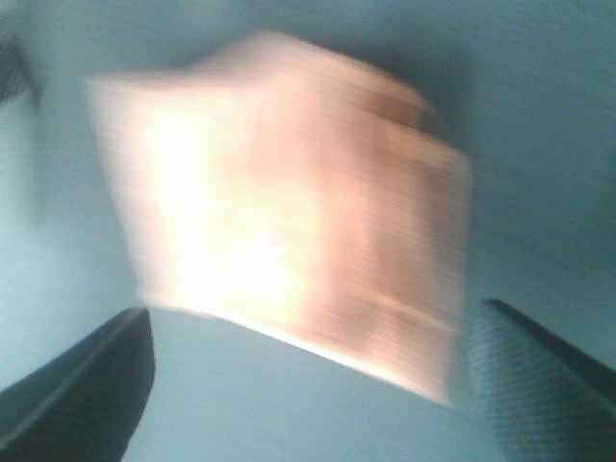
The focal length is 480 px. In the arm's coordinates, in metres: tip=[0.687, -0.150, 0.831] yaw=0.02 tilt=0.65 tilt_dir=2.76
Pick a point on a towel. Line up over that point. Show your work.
Towel: pixel (289, 211)
Spot straight below the gripper: (429, 272)
Error right in the image ≈ -0.071 m
Error up in the image ≈ 0.018 m
Image right, in the arm's axes = (cos(yaw), sin(yaw)) = (cos(0.02), sin(0.02)) = (1.000, 0.020)
Image up, in the arm's axes = (-sin(yaw), cos(yaw)) = (-0.020, 1.000)
Move = error right · image right + error up · image up = -0.071 · (1.000, 0.020) + 0.018 · (-0.020, 1.000) = (-0.071, 0.017) m
Goal = tip + move = (0.687, -0.150) + (-0.071, 0.017) = (0.616, -0.133) m
Length of the move = √((-0.071)² + 0.017²) = 0.073 m
Already lined up (within 0.02 m)? 0.073 ≥ 0.02, so no
